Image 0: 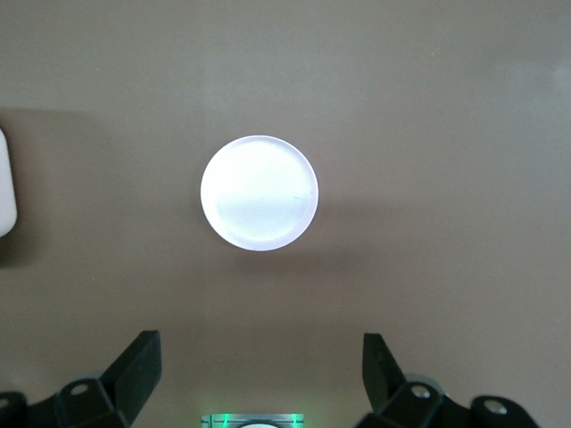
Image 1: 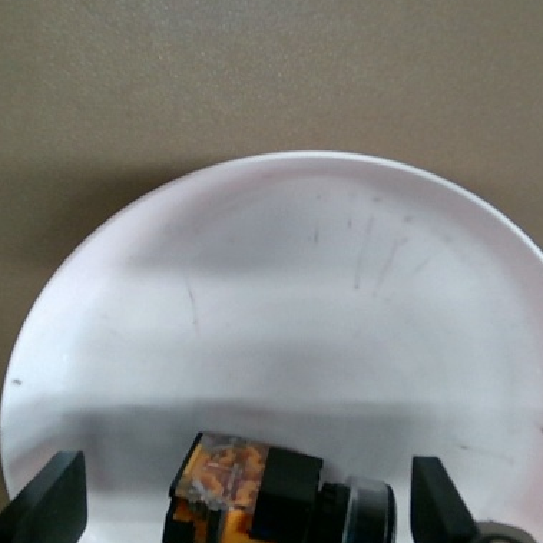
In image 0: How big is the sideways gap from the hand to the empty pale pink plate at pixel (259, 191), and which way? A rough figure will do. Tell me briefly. About 3 centimeters left, I think.
